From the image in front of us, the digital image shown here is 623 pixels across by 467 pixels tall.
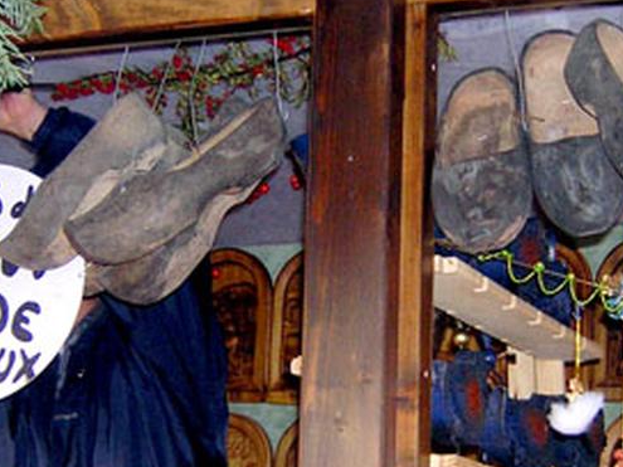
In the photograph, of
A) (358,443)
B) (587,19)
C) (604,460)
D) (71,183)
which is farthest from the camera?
(604,460)

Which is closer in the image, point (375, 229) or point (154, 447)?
point (375, 229)

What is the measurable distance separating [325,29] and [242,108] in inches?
18.4

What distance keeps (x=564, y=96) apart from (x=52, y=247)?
0.95 m

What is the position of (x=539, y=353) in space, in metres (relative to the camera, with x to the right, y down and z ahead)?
(0.55, 0.29, 3.81)

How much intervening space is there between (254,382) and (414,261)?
9.84 feet

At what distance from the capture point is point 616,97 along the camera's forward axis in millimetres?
2589

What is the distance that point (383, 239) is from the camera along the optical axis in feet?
7.91

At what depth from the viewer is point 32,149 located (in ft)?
12.4

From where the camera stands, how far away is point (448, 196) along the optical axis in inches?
110

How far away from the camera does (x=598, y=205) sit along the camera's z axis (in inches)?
107

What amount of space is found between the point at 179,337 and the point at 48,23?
1.30 meters

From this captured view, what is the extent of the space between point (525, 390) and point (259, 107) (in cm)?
128

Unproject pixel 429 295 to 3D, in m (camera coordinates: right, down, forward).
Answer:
(0.19, 0.10, 2.53)

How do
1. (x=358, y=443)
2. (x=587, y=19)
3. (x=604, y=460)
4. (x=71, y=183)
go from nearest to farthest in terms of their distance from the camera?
(x=358, y=443) < (x=71, y=183) < (x=587, y=19) < (x=604, y=460)

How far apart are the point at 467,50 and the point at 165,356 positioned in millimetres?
1053

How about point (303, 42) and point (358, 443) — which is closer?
point (358, 443)

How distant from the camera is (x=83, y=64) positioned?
4287mm

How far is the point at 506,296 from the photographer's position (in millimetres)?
3168

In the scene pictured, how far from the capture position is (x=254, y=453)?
538cm

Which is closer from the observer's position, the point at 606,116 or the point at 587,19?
the point at 606,116

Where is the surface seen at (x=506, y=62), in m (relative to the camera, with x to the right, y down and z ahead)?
(0.49, -0.43, 3.99)

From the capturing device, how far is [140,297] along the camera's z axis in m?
2.97
